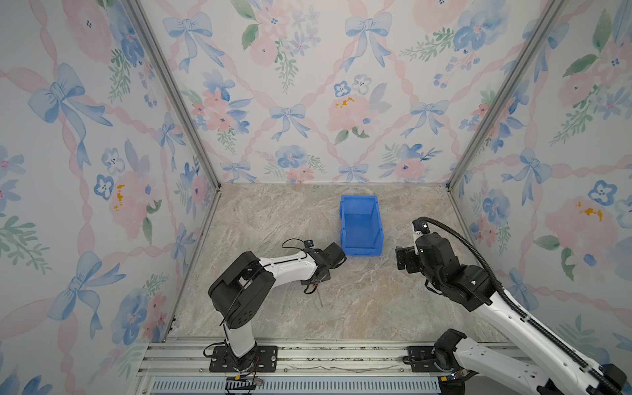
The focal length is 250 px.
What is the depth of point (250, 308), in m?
0.47
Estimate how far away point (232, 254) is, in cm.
98.8
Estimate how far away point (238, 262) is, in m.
0.51
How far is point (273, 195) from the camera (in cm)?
118.5
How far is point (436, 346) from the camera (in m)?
0.69
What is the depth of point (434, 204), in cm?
114.8
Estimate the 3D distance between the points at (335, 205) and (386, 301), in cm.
46.9
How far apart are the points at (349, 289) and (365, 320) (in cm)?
11.8
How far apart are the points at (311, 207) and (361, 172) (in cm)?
30.7
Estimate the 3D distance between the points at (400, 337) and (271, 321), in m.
0.43
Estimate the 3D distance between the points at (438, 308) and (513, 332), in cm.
42.6
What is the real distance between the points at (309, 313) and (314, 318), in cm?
2.2
